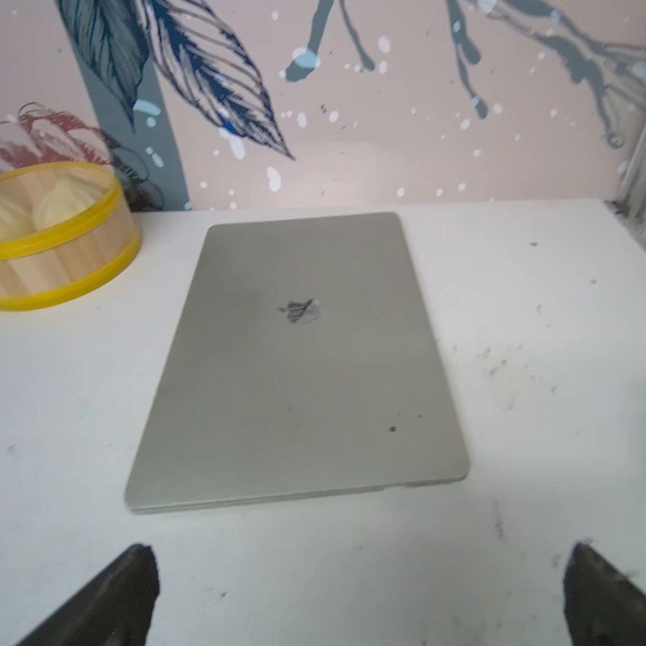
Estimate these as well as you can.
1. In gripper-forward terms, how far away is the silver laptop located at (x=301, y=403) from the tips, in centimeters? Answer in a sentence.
Counting only the direction the gripper points, the silver laptop located at (x=301, y=403) is ahead of the jaw tips by 18.2 centimeters.
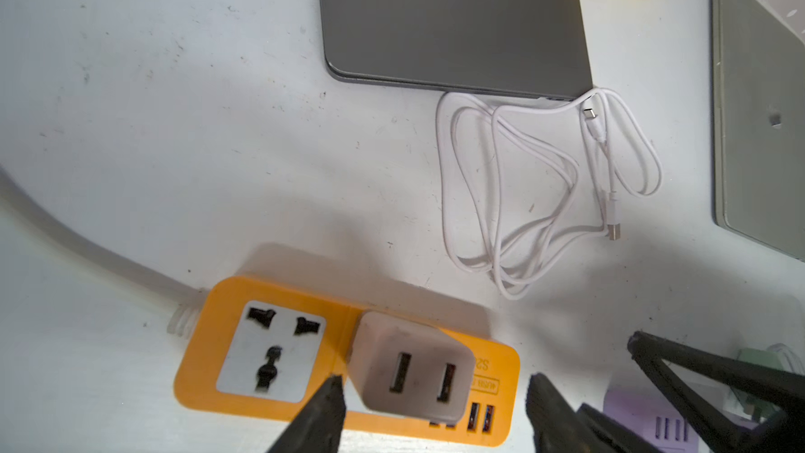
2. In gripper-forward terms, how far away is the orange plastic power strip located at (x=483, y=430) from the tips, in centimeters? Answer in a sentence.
Counting only the direction the gripper points, the orange plastic power strip located at (x=483, y=430) is ahead of the jaw tips by 3.4 centimeters.
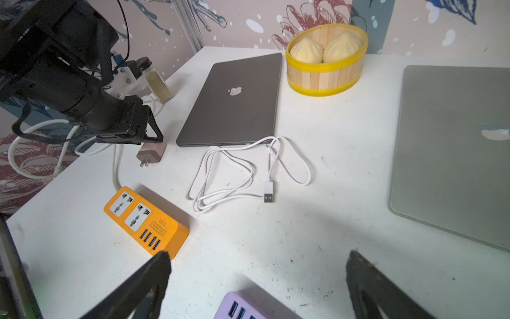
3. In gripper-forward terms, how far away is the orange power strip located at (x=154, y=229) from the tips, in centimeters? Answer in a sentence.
Counting only the direction the gripper points, the orange power strip located at (x=154, y=229) is ahead of the jaw tips by 12.4 centimeters.
